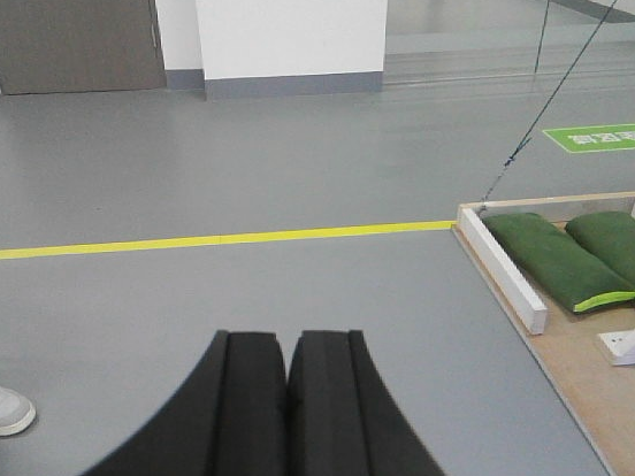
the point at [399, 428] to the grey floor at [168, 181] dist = 2209 mm.
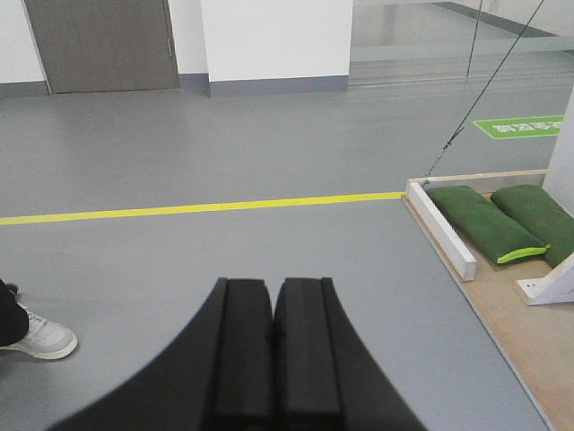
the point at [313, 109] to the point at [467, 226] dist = 1460 mm.
